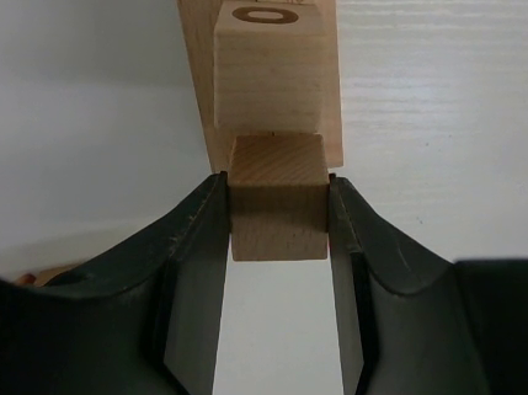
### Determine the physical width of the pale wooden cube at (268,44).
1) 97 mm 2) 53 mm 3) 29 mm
3

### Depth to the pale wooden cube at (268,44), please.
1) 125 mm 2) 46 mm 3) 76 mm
1

